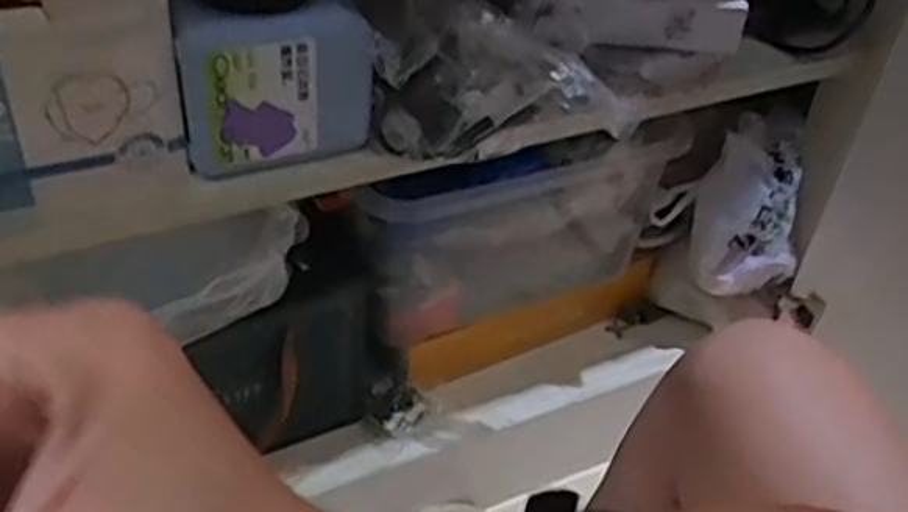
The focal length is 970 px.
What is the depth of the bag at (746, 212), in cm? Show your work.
Edge pixels: (749, 111), (738, 295)
True size ≈ 18.1 cm
Size in pixels = √((749 − 738)² + (295 − 111)²) = 184 px
Depth = focal length × true size ÷ size in pixels = 970 × 18.1 ÷ 184 = 95.4 cm
